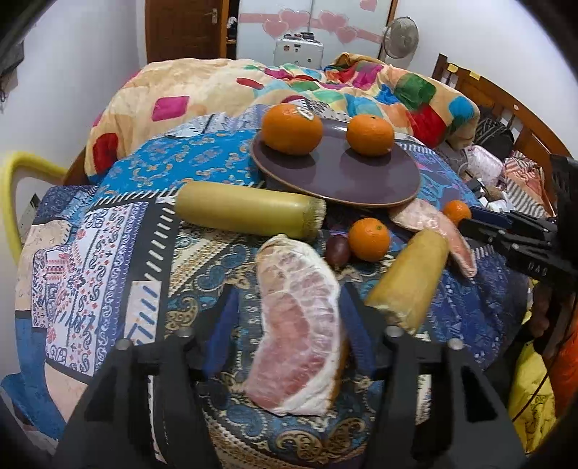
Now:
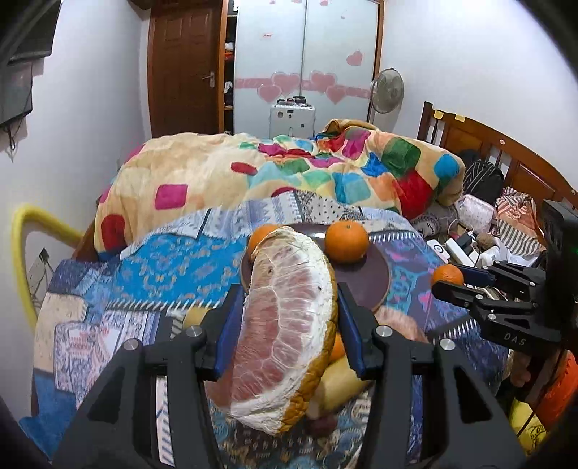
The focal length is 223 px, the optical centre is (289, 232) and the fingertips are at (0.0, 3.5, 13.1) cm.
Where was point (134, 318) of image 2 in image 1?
[116, 212]
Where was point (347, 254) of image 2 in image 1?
[372, 145]
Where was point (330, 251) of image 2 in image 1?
[353, 140]
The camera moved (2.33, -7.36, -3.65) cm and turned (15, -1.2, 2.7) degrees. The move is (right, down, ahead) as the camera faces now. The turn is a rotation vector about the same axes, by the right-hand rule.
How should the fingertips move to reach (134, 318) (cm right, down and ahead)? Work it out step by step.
Same point in image 1: (116, 212)
Lens distortion: too large to triangulate
Depth by eye: about 21.4 cm
Right of the camera: about -19.6 cm
Down from the camera: about 10.8 cm
Offset = (right, down, depth) - fingertips = (-19.6, 10.8, 21.4) - (0.0, 3.5, 13.1) = (-19.6, 7.3, 8.3) cm
If I closed now, would that point be between the fingertips? no
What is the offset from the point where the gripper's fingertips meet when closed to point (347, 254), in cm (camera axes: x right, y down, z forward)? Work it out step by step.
Same point in image 1: (372, 145)
Lens distortion: too large to triangulate
Depth by eye: about 28.8 cm
Right of the camera: about 7.7 cm
Down from the camera: about 2.9 cm
Offset = (right, down, depth) - fingertips = (7.7, 2.9, 28.8) - (0.0, 3.5, 13.1) = (7.7, -0.6, 15.7) cm
If I closed now, would that point be between the fingertips? no
